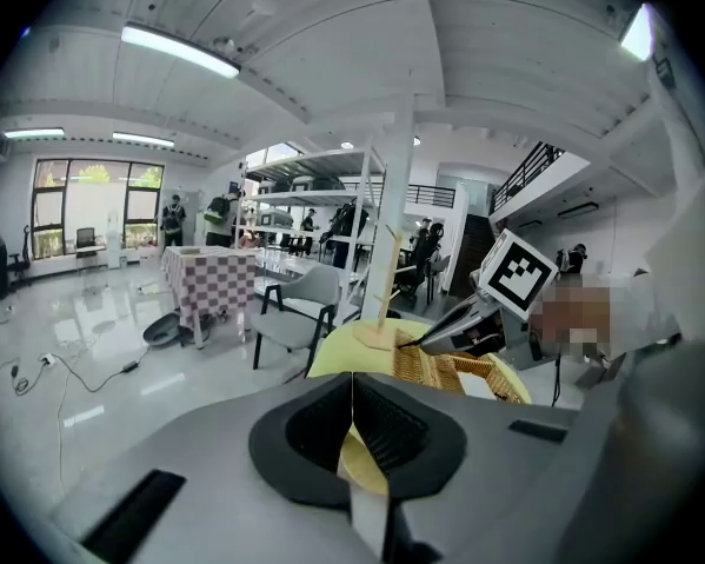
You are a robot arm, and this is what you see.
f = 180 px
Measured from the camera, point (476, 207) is 6.5 metres away.
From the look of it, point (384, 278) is 1.9 metres from the camera.
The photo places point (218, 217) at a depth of 2.1 metres.
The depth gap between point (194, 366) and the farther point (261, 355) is 0.4 metres.
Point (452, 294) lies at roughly 3.3 metres from the camera.
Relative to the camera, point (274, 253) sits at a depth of 2.5 metres.
